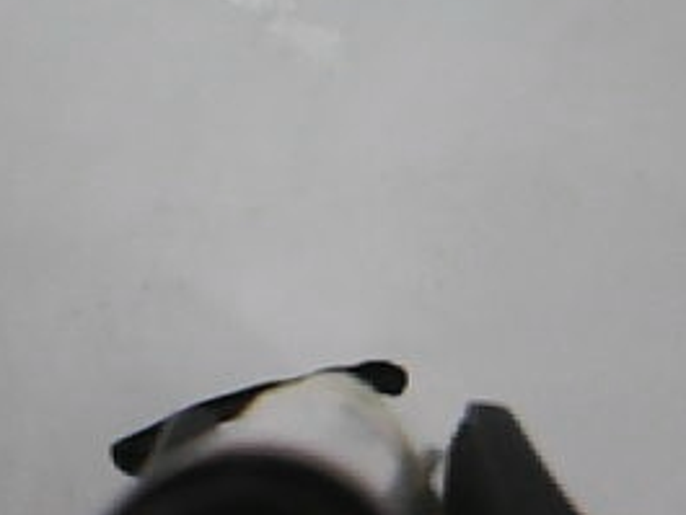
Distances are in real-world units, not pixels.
Q: Measure the straight-line distance from the spot at pixel (353, 40) to the spot at pixel (493, 412).
A: about 5.9 cm
Q: Tell me the distance between the spot at pixel (324, 135) and the spot at pixel (588, 505).
A: about 6.4 cm
Q: What's the length of the vector from the spot at pixel (557, 327) to the spot at pixel (441, 76)?
A: about 3.9 cm
Q: Tell me the distance between the camera and the spot at pixel (557, 327).
A: about 17.3 cm
Q: what is distance of the spot at pixel (441, 76) to the camera
A: about 18.1 cm
Q: Need depth of the spot at pixel (353, 40) from the camera.
A: about 18.7 cm
